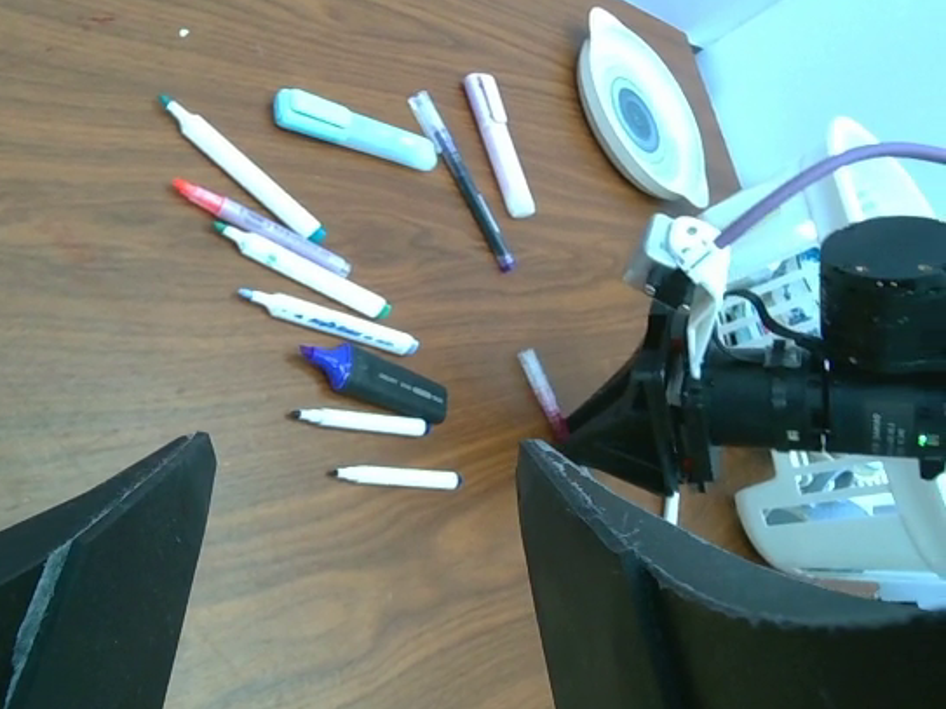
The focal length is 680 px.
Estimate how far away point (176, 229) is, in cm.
33.9
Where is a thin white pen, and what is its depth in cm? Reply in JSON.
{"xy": [331, 418], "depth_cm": 35.4}
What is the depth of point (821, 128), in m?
0.827
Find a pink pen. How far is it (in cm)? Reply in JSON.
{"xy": [208, 201], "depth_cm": 34.6}
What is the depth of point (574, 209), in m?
0.573
